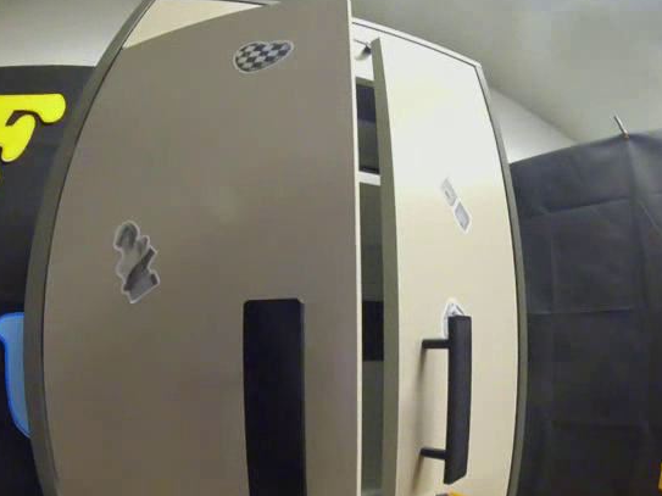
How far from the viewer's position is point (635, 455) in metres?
0.686

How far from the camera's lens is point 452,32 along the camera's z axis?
1486 mm

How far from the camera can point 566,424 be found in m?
0.893

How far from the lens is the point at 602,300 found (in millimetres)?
940

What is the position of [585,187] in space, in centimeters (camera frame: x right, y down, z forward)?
(81.3, -26.7, 106.5)

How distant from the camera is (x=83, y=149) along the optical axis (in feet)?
0.914

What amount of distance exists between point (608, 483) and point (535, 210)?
1016 mm

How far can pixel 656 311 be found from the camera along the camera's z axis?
2.606 feet

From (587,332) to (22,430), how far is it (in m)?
1.439

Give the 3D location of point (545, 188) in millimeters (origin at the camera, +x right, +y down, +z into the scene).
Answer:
(719, -262, 1180)

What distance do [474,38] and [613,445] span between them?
1.909m

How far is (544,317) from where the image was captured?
42.24 inches

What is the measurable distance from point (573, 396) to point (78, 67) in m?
1.706

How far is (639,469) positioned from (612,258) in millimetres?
708

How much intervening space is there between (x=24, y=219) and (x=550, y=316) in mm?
1406

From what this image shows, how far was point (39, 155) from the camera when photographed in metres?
0.657

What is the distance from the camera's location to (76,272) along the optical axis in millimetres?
242

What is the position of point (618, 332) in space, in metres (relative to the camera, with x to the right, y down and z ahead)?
(0.824, 0.226, 0.872)
